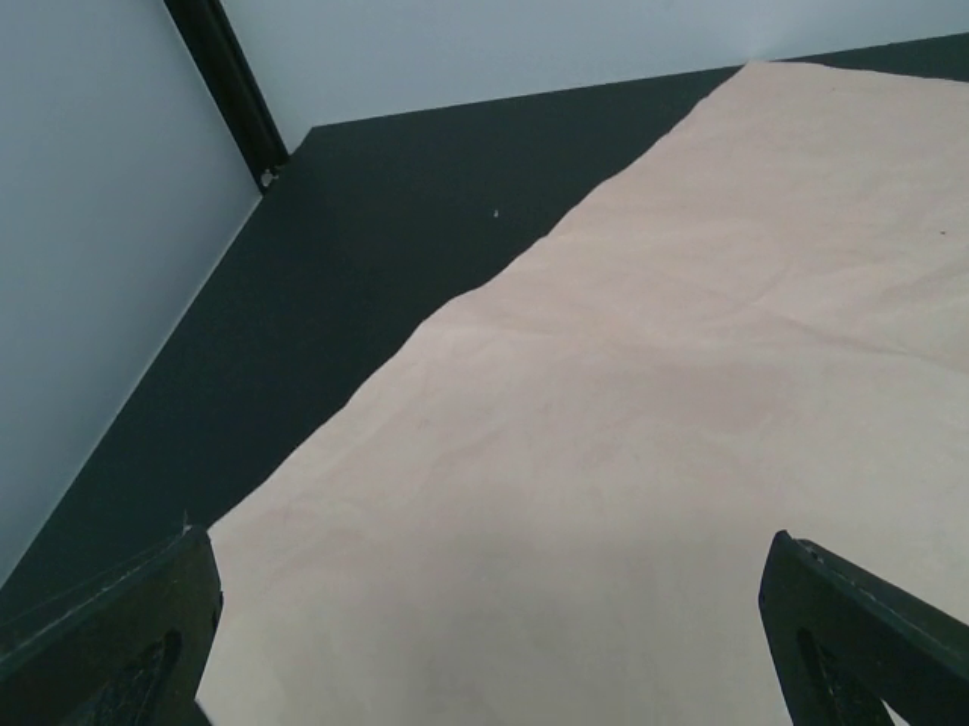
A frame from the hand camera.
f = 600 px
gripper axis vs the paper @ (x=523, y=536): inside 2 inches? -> No
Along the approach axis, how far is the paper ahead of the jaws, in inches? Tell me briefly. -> 4 inches more.
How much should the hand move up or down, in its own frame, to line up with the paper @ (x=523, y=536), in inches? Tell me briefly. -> Go 3 inches down.
